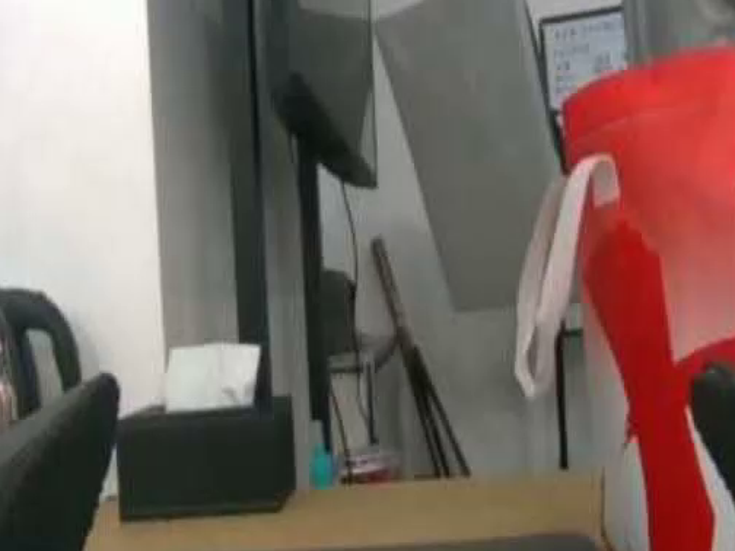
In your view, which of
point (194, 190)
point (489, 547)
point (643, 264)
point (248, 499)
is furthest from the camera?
point (194, 190)

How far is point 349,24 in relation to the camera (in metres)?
1.374

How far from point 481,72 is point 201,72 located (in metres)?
0.830

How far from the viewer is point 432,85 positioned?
1.896m

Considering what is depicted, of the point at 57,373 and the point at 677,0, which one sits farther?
the point at 677,0

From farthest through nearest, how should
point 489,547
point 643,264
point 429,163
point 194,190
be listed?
point 429,163 → point 194,190 → point 489,547 → point 643,264

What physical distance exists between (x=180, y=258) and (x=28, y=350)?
22.4 centimetres

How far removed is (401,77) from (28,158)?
1173 millimetres

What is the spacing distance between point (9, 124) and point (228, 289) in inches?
15.13

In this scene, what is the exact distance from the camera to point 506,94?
171.7 cm

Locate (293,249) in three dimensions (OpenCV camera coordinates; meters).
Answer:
(-0.161, -0.038, 1.573)

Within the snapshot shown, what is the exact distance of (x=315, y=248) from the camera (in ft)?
5.176

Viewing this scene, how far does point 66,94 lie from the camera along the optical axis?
0.981 m

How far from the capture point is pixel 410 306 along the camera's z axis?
3289 mm

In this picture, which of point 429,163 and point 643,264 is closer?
point 643,264

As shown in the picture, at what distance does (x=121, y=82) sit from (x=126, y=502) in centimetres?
42.5

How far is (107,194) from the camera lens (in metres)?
0.973

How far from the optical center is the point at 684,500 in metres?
0.410

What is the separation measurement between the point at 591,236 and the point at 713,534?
5.93 inches

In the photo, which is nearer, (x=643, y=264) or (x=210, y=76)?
(x=643, y=264)

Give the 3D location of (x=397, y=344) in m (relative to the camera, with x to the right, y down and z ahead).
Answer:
(0.128, 0.227, 2.995)

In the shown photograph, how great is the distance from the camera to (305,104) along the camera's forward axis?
0.973 m

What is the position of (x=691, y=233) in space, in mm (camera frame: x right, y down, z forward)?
(181, -17, 402)
